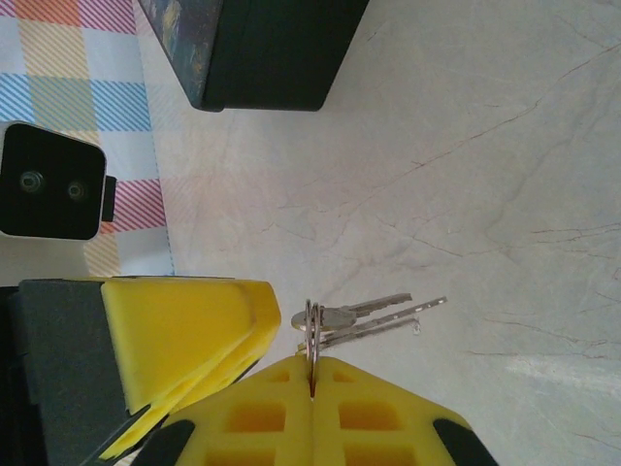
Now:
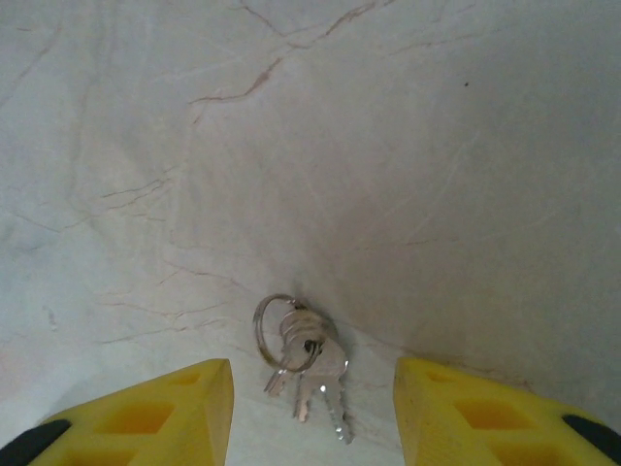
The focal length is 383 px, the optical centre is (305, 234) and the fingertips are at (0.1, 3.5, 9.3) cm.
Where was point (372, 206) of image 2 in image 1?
out of view
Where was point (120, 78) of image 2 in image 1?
[600, 141]
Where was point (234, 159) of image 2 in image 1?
out of view
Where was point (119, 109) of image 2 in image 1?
[587, 165]
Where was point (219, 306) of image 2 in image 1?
out of view
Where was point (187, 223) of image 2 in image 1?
out of view
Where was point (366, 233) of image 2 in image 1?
out of view
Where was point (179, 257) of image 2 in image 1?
[619, 293]
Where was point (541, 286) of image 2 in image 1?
out of view
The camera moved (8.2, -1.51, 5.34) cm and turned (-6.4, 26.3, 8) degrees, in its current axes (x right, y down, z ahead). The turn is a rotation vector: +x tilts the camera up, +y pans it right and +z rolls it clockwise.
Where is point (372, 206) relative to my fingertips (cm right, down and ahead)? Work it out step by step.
Match in image 1: out of view, so can't triangulate
Estimated depth ≈ 8.5 cm
Right of the camera = (x − centre x) × depth / focal length = (372 − 305) × 8.5 / 383 = 1.5 cm
Down from the camera = (y − centre y) × depth / focal length = (206 − 234) × 8.5 / 383 = -0.6 cm
From the fingertips = (right, down, depth) − fingertips = (1.5, -0.6, 8.5) − (0.1, 3.5, 9.3) = (1.4, -4.1, -0.8) cm
Is that point where the fingertips would close? no
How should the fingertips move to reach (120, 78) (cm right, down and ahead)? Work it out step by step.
Match in image 1: (600, 141)
Lens distortion: small
Corrected for the turn = (600, 141) rotated by (6.4, -26.3, -8) degrees = (372, 93)
Parallax in x = 372 − 120 = 252 px
Pixels from centre = 372 − 305 = 67 px
Depth = (focal length × move right − pixels from centre × move ahead) / parallax = (383 × 8.2 − 67 × 5.34) / 252 = (3140.6 − 357.78) / 252 = 2782.82 / 252 = 11.0 cm
Right of the camera = (x − centre x) × depth / focal length = (120 − 305) × 11.0 / 383 = -5.3 cm
Down from the camera = (y − centre y) × depth / focal length = (78 − 234) × 11.0 / 383 = -4.5 cm
From the fingertips = (right, down, depth) − fingertips = (-5.3, -4.5, 11.0) − (0.1, 3.5, 9.3) = (-5.4, -8.0, 1.7) cm
Is that point where the fingertips would close? no
